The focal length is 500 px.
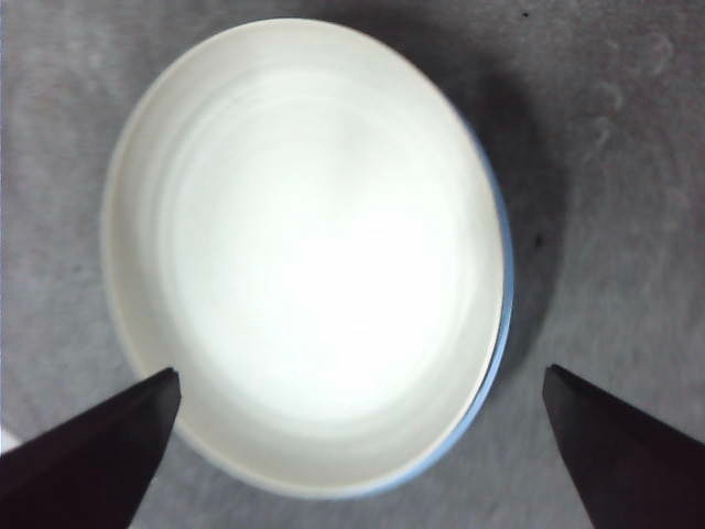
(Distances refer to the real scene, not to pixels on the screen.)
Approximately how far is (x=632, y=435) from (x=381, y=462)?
0.150 meters

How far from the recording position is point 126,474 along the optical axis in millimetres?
100

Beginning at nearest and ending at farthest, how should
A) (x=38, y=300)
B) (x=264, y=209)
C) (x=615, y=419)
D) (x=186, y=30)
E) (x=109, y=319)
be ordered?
(x=615, y=419) → (x=264, y=209) → (x=186, y=30) → (x=109, y=319) → (x=38, y=300)

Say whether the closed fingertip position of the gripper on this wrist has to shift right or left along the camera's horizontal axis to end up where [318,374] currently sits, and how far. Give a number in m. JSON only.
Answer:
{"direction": "left", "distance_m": 0.022}

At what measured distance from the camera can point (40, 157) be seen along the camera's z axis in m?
0.352

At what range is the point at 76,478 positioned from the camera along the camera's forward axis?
3.37 inches

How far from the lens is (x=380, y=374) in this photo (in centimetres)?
23.4

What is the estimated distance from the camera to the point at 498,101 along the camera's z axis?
0.668 feet

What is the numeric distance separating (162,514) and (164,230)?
0.189 m

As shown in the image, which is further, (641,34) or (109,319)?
(109,319)

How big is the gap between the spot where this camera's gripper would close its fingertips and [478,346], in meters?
0.084

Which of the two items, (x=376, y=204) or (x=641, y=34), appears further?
(x=376, y=204)

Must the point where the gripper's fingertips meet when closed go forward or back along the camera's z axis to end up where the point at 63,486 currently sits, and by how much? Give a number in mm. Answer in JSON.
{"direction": "back", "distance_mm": 41}

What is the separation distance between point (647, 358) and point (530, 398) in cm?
4.7

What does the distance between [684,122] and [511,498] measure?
16.3 cm

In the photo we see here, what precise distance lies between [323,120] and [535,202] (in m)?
0.103

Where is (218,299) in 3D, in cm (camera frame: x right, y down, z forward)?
(-7.7, 2.0, 27.0)

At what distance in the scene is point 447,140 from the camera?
19.1cm

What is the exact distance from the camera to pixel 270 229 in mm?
252

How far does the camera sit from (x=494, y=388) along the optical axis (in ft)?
0.703

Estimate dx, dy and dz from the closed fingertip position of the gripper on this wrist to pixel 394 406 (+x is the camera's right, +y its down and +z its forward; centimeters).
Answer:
(1.4, 3.6, 10.4)

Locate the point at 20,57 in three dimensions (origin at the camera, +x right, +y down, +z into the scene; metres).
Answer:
(-0.245, -0.147, 0.356)

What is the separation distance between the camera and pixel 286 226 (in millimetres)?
248

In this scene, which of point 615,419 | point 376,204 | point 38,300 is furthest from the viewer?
point 38,300

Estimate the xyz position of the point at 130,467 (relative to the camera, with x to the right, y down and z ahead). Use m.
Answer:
(-0.047, 0.042, 0.101)

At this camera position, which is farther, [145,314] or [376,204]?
[145,314]

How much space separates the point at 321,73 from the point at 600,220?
13.3 cm
